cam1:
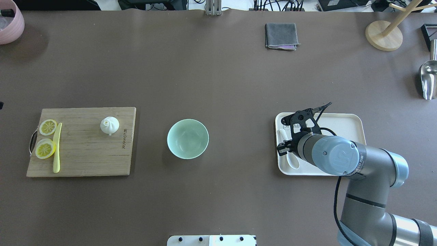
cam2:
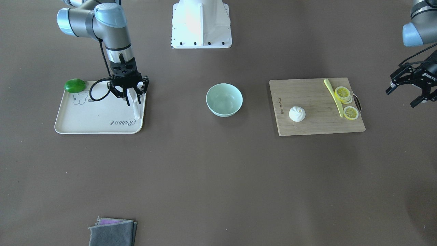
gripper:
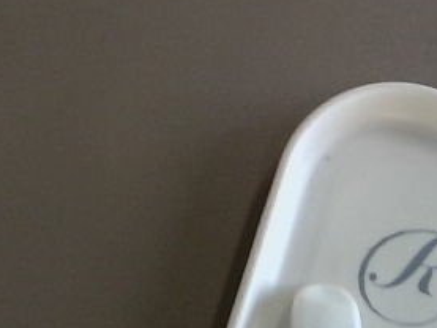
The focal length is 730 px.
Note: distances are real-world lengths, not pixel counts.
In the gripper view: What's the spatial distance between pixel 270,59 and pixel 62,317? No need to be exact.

9 centimetres.

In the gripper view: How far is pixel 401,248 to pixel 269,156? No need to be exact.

4 centimetres.

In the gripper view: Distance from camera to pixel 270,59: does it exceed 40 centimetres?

No.

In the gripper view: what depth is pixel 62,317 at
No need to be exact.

19 centimetres.

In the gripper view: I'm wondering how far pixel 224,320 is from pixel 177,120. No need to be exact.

6 centimetres.

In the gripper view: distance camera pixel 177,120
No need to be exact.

21 centimetres.

